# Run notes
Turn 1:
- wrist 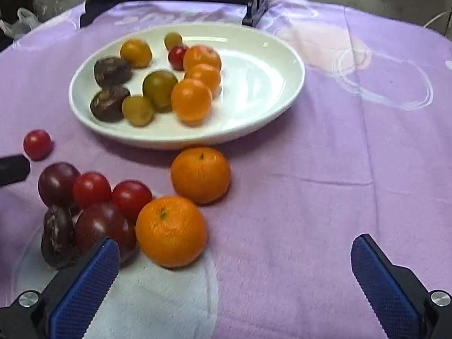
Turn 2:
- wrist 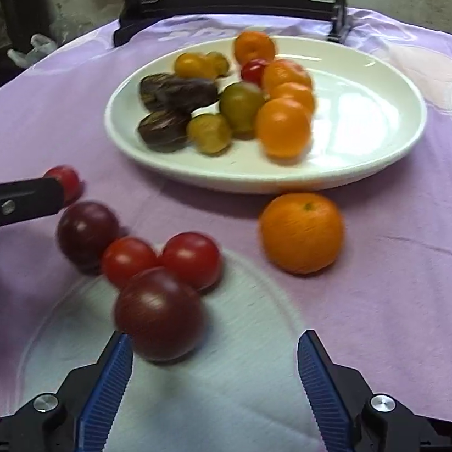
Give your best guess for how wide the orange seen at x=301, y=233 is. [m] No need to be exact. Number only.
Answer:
0.04
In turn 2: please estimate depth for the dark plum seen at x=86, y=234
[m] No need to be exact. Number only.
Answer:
0.17
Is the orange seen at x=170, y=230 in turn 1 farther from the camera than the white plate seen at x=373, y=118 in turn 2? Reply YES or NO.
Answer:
NO
